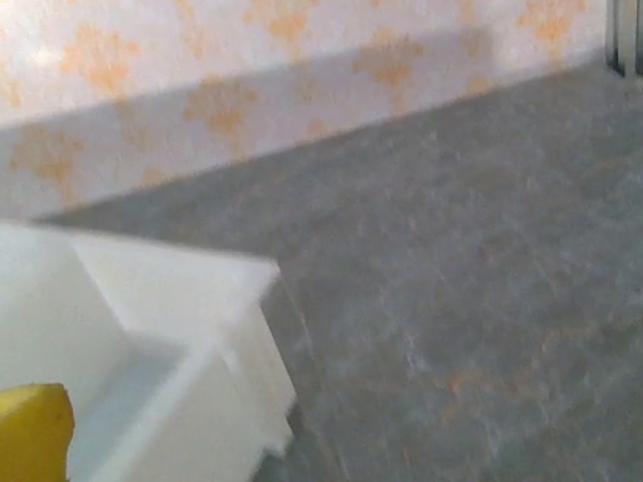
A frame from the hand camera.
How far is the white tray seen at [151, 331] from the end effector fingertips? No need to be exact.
23 cm
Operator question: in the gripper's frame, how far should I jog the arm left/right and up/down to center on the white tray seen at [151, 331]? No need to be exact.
left: 11 cm, then down: 12 cm
